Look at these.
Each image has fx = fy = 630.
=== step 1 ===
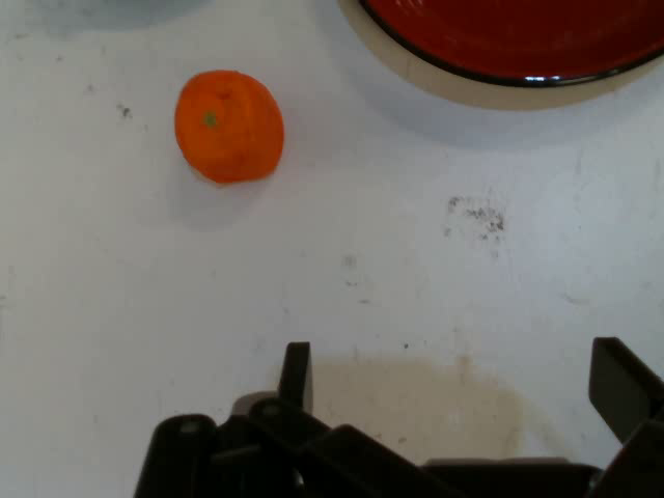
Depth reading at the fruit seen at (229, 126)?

About 34.4 centimeters.

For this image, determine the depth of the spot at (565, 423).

About 35.7 centimeters.

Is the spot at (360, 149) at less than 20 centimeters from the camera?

No

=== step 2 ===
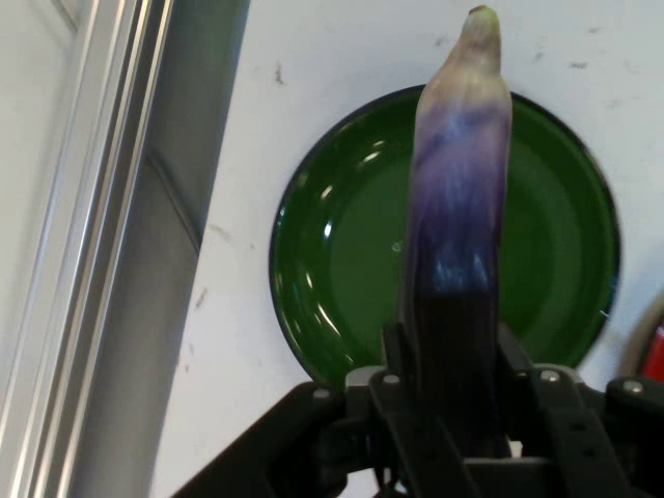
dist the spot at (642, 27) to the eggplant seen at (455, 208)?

About 31.9 centimeters apart.

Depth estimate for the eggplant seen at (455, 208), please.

Roughly 15.5 centimeters from the viewpoint.

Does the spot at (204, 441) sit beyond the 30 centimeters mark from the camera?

Yes

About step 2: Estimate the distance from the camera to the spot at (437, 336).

15.7 centimeters, roughly.

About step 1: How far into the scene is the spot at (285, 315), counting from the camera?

It's roughly 38.8 centimeters from the lens.

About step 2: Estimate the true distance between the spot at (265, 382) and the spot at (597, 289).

Somewhere around 23.7 centimeters.

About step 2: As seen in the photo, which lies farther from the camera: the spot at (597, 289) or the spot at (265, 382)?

That's the spot at (265, 382).

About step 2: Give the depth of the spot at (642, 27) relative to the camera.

Close to 39.7 centimeters.

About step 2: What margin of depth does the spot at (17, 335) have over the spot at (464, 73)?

I'd say 40.8 centimeters.

